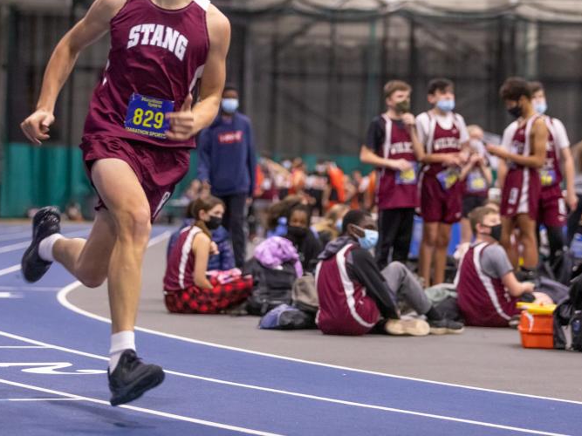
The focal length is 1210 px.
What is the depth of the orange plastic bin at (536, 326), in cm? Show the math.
Edge pixels: (536, 303), (536, 349)
True span ≈ 28.0 cm
Span in pixels = 349 - 303 = 46 px
Distance from the camera = focal length * true span / span in pixels = 1210 * 28.0 / 46 = 736.5 cm
